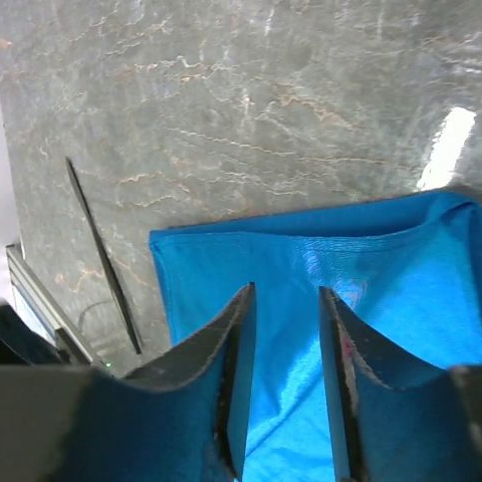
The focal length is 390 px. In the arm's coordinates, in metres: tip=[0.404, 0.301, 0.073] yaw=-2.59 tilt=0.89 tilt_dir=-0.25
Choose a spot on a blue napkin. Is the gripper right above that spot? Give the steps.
Blue napkin: pixel (409, 260)
Going straight down, the gripper lands at: (362, 261)
Offset right in the image ≈ 0.023 m
Offset up in the image ≈ 0.005 m
Image right, in the arm's axes = (cos(yaw), sin(yaw)) = (cos(-2.59), sin(-2.59)) = (-0.852, -0.524)
Image up, in the arm's axes = (-sin(yaw), cos(yaw)) = (0.524, -0.852)
Move = offset right × image right + offset up × image up = 0.023 × (-0.852, -0.524) + 0.005 × (0.524, -0.852) = (-0.017, -0.016) m
Goal = tip + move = (0.404, 0.301) + (-0.017, -0.016) = (0.387, 0.285) m
Distance to move = √((-0.017)² + (-0.016)²) = 0.023 m
Lined up (within 0.02 m)? 0.023 ≥ 0.02, so no
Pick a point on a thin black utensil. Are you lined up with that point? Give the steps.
Thin black utensil: pixel (111, 280)
Going straight down, the gripper lands at: (362, 261)
Offset right in the image ≈ -0.287 m
Offset up in the image ≈ -0.083 m
Image right, in the arm's axes = (cos(yaw), sin(yaw)) = (cos(-2.59), sin(-2.59)) = (-0.852, -0.524)
Image up, in the arm's axes = (-sin(yaw), cos(yaw)) = (0.524, -0.852)
Move = offset right × image right + offset up × image up = -0.287 × (-0.852, -0.524) + (-0.083) × (0.524, -0.852) = (0.201, 0.221) m
Goal = tip + move = (0.404, 0.301) + (0.201, 0.221) = (0.605, 0.522) m
Distance to move = √(0.201² + 0.221²) = 0.299 m
Lined up (within 0.02 m)? 0.299 ≥ 0.02, so no
